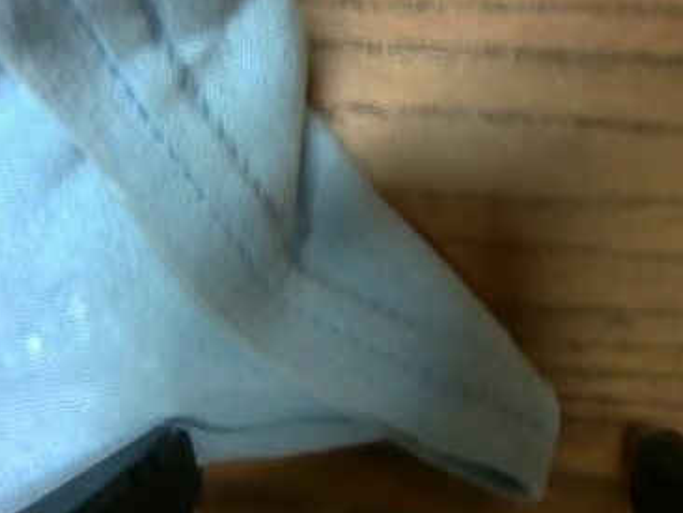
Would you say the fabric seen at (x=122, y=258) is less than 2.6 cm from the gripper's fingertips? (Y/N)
N.
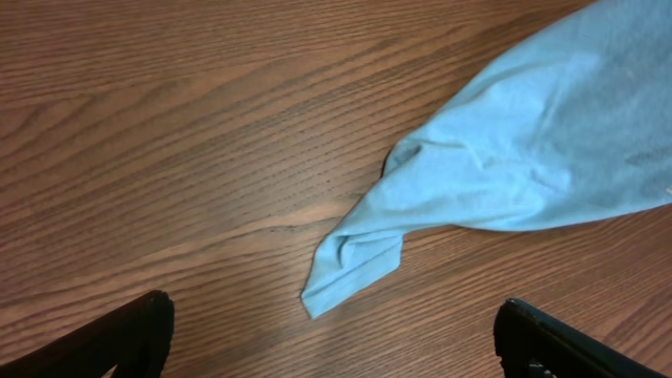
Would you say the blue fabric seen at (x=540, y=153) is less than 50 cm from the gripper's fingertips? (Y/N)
Y.
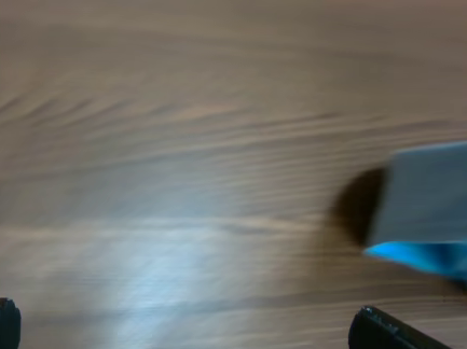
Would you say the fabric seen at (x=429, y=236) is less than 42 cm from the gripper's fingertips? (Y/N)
Y.
